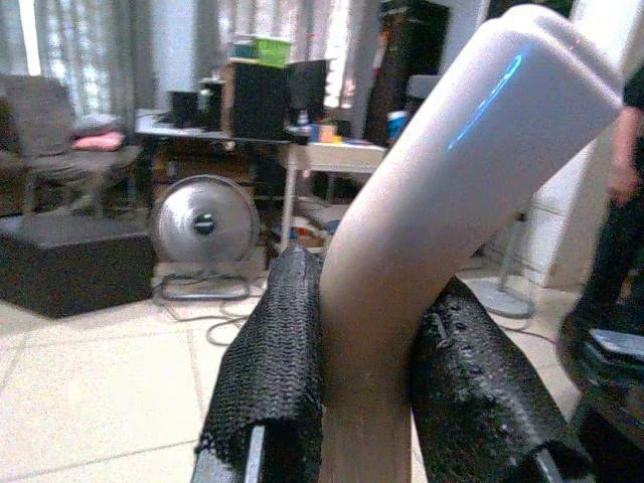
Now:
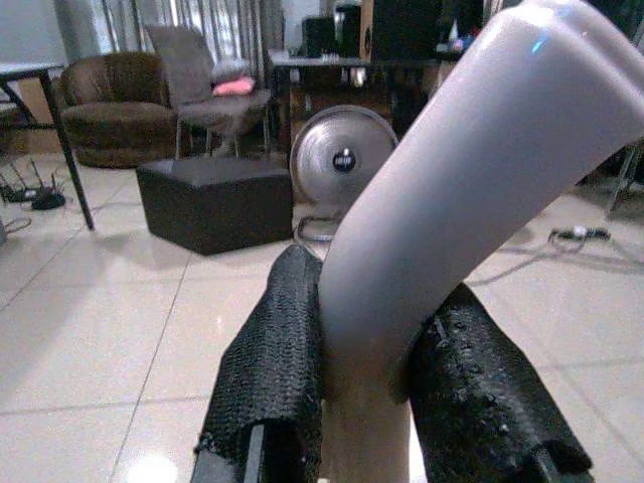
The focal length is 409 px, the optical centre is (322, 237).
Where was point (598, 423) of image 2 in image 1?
hidden
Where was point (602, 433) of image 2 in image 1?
hidden
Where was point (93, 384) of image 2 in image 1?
out of view
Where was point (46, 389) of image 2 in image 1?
out of view
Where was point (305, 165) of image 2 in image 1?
[167, 227]
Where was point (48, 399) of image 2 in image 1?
out of view
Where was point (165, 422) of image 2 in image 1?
out of view
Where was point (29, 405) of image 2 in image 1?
out of view
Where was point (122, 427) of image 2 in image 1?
out of view
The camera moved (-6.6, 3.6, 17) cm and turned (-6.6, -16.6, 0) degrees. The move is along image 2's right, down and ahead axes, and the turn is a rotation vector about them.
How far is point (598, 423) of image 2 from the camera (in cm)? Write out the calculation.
Match in image 1: hidden, so can't triangulate
Depth ≈ 86.7 cm
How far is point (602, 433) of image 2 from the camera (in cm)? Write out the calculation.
Match in image 1: hidden, so can't triangulate
Depth ≈ 84.9 cm
